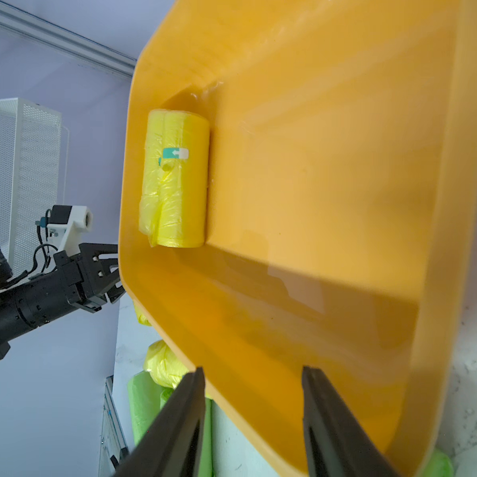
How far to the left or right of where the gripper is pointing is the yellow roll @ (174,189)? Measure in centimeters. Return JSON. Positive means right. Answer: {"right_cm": -8.1}
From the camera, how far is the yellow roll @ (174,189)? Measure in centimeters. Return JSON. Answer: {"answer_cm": 27.7}
